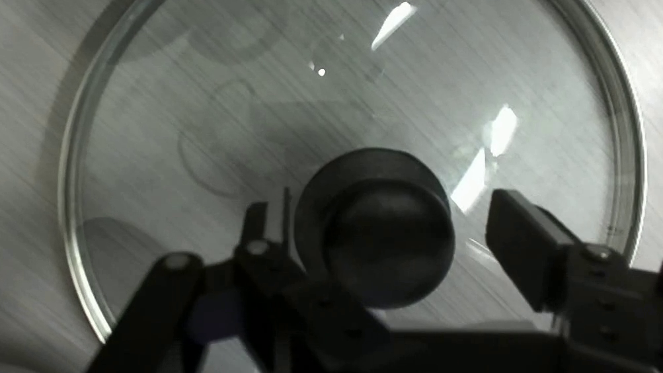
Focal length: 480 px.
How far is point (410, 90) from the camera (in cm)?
20.9
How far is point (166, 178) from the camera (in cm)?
20.9
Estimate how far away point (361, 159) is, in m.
0.174
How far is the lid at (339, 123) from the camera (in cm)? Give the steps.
Physical size ≈ 24.8 cm
Opposite edges: (68, 133), (638, 114)
Size in the image = √((638 − 68)² + (133 − 114)²) = 570 px
Distance = focal length × physical size / size in the image = 480 × 24.8 / 570 = 20.9 cm
